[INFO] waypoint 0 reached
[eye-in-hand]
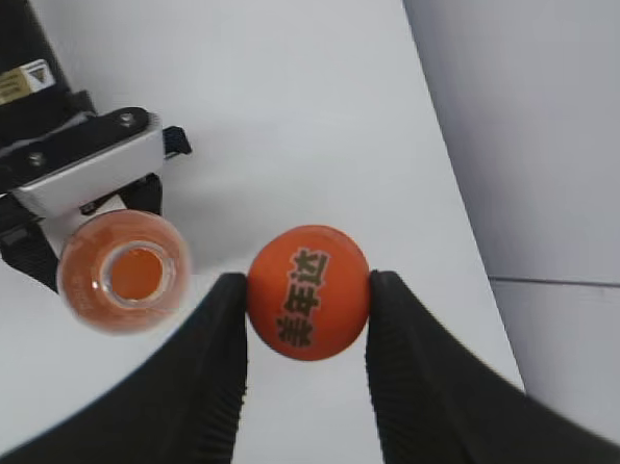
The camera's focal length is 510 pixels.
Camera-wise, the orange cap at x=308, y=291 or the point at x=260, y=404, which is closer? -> orange cap at x=308, y=291
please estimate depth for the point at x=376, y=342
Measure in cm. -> 10.7
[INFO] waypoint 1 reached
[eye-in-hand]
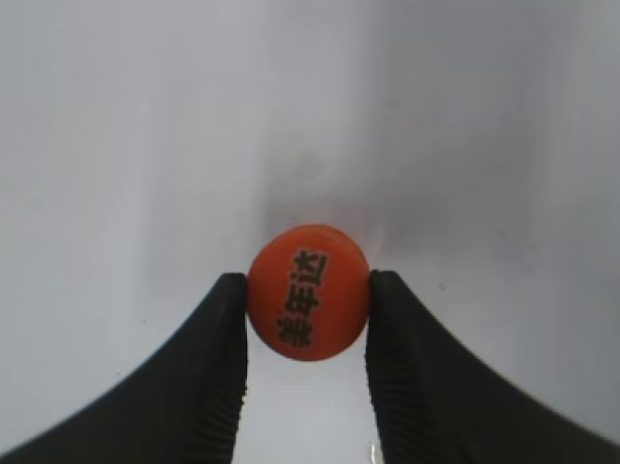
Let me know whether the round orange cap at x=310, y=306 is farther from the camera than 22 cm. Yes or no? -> No
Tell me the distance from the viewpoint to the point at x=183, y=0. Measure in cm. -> 15.2
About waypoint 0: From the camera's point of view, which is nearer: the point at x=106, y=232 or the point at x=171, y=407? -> point at x=171, y=407
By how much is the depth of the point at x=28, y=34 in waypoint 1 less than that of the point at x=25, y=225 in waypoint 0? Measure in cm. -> 15.9
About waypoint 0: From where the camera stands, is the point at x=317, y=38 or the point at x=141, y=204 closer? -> point at x=141, y=204
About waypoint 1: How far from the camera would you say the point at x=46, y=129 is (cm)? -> 16.4
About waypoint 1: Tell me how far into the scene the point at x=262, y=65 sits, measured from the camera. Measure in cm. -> 15.1
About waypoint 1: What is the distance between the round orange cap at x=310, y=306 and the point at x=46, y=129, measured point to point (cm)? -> 11.0
